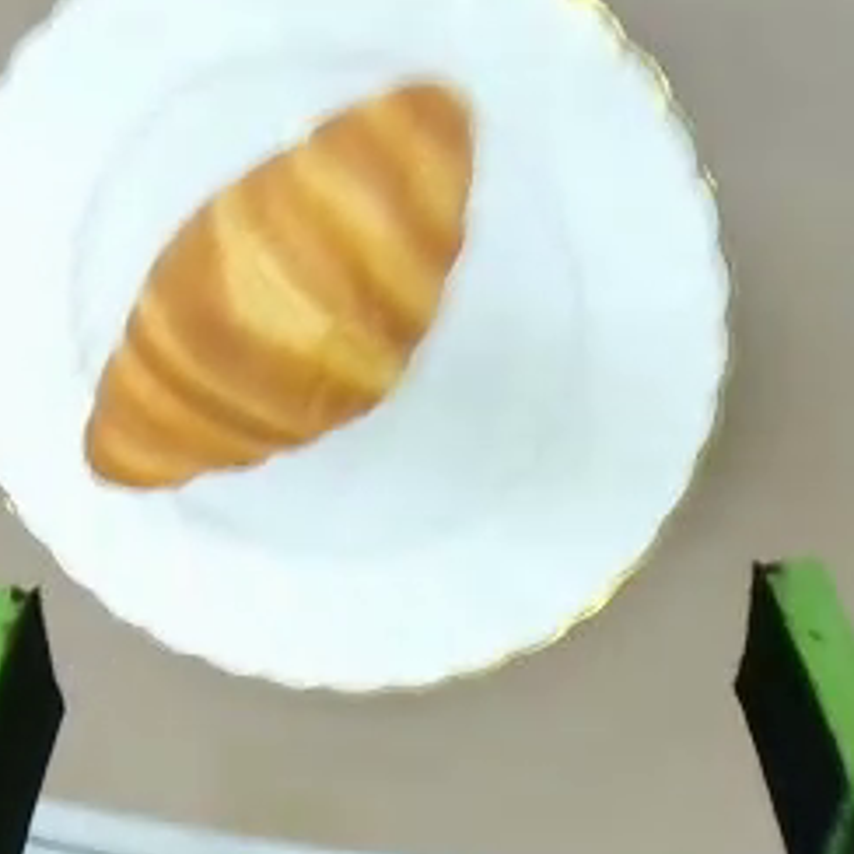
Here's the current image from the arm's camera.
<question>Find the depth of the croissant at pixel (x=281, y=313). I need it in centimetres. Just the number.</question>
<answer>30.7</answer>
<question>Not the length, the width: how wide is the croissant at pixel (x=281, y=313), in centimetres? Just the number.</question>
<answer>6.7</answer>
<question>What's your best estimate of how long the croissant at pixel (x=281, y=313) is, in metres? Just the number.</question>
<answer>0.127</answer>
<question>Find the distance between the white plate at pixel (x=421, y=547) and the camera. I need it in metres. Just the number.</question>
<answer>0.351</answer>
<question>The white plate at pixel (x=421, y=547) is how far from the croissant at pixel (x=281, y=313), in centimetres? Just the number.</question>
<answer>9.0</answer>
